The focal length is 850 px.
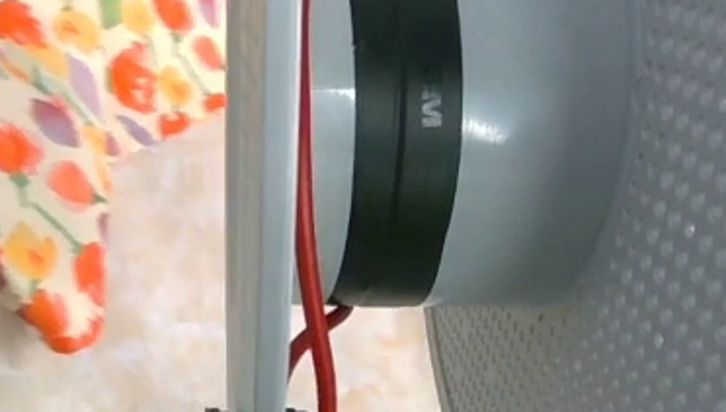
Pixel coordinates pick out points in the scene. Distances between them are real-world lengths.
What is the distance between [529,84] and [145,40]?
472 mm

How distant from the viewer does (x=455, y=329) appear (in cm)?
19.9

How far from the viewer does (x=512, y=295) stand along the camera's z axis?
0.16m

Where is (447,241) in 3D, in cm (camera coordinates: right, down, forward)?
(1.4, 0.6, 14.5)

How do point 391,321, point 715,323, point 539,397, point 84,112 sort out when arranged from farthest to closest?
point 391,321 → point 84,112 → point 539,397 → point 715,323

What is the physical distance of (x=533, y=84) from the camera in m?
0.14

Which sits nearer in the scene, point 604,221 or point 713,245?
point 713,245

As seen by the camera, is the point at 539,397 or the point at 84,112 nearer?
the point at 539,397

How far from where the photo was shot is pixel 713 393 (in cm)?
11.9

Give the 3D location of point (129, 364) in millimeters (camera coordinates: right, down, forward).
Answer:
(-137, 93, 477)

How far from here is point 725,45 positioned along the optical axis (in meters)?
0.12

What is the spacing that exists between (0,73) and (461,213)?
358 millimetres

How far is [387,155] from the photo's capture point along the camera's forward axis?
5.35 inches

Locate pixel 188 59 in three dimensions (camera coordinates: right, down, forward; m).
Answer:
(-0.124, -0.101, 0.597)

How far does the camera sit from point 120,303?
488mm

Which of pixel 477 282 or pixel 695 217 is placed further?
pixel 477 282

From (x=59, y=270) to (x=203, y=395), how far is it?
144mm

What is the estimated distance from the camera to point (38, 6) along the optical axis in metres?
0.46

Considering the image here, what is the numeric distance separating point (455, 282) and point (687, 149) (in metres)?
0.04

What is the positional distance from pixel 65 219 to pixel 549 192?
331 mm

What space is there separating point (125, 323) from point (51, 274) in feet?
0.32

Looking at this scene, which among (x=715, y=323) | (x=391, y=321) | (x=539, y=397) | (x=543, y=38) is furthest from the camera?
(x=391, y=321)

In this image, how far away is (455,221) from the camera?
0.14m
